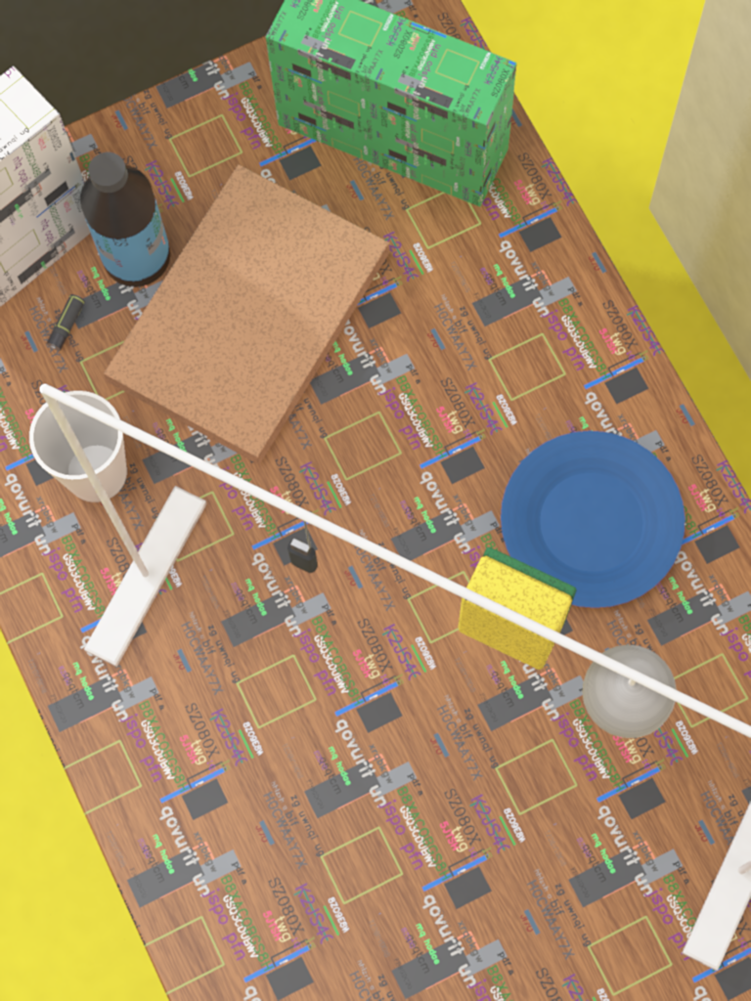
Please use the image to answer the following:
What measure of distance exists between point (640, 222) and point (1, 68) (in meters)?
1.090

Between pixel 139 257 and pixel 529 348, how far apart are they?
34.9 centimetres

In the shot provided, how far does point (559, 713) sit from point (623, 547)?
152 mm

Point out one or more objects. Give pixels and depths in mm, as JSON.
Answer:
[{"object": "box", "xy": [392, 93], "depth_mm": 1620}, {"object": "bottle", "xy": [124, 221], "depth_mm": 1615}]

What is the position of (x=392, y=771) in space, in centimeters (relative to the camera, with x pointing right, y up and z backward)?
(1.4, -22.4, -161.2)

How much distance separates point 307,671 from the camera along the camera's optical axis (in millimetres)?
1637

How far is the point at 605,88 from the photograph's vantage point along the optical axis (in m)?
2.803

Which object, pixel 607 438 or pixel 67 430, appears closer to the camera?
pixel 67 430

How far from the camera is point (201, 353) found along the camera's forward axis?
5.554 feet

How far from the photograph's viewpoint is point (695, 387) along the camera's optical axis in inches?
105.23

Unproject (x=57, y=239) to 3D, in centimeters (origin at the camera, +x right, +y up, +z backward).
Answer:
(-28.0, 22.9, -171.5)

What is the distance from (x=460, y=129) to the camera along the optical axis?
5.339 ft

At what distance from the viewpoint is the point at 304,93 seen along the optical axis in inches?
66.65

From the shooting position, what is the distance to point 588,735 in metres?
1.617

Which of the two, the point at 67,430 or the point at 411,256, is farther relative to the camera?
the point at 411,256

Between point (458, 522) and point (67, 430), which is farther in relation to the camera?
point (458, 522)

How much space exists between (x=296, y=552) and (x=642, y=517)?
492 mm

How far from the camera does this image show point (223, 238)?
5.653ft
